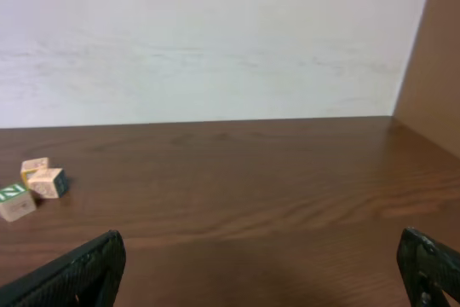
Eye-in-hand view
Q1. By how much should the gripper move forward to bring its tips level with the green-bordered white block at (13, 200)? (Unit: cm) No need to be exact. Don't use digits.
A1. twenty centimetres

Q2. In the photo, does the green-bordered white block at (13, 200) appear to the left of the hand? Yes or no?
A2. yes

